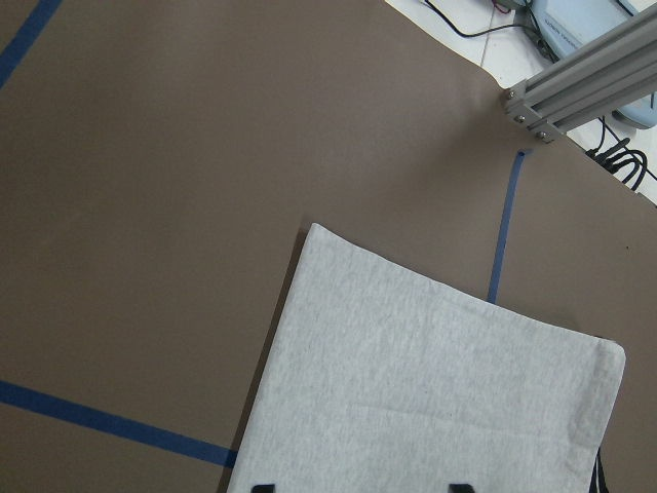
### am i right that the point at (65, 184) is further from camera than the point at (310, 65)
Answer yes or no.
No

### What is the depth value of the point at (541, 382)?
Approx. 43.3 cm

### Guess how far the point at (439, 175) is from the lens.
Approx. 42.9 cm

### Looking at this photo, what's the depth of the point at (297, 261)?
Approx. 34.5 cm

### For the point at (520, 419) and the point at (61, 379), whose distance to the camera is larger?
The point at (520, 419)

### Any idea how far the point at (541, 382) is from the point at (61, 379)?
Approx. 38.4 cm

